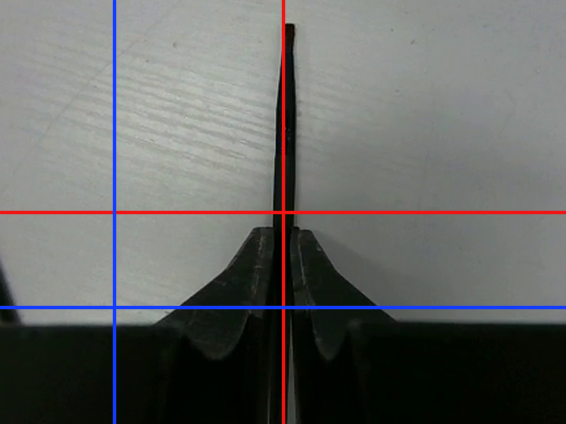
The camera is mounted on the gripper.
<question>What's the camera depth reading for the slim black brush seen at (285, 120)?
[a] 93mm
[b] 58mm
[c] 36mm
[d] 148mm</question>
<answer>[d]</answer>
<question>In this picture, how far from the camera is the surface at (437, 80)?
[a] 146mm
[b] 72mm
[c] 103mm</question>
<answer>[a]</answer>
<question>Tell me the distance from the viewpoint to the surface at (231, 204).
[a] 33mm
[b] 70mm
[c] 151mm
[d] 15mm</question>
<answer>[c]</answer>
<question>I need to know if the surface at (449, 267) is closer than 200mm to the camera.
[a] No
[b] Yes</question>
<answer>[b]</answer>
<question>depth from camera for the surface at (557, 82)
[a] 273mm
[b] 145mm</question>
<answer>[b]</answer>
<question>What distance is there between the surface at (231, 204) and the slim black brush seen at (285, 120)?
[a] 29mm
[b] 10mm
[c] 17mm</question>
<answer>[a]</answer>
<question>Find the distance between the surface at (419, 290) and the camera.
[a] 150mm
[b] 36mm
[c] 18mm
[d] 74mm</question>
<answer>[a]</answer>
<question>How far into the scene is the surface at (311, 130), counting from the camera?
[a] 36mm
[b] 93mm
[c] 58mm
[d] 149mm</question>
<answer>[d]</answer>
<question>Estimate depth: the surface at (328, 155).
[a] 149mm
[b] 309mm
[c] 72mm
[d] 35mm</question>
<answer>[a]</answer>
